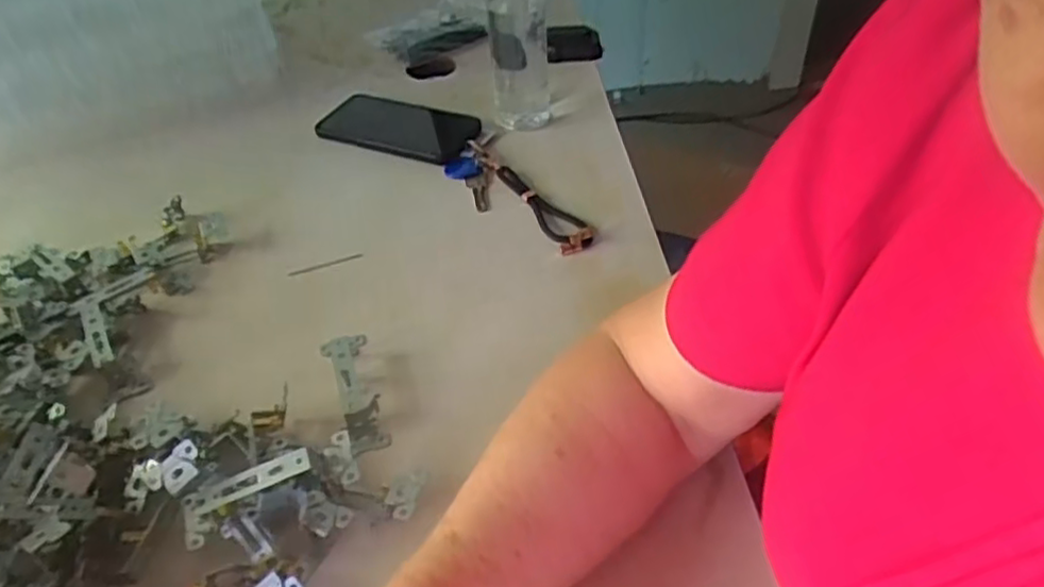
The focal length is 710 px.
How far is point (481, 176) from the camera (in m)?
0.645
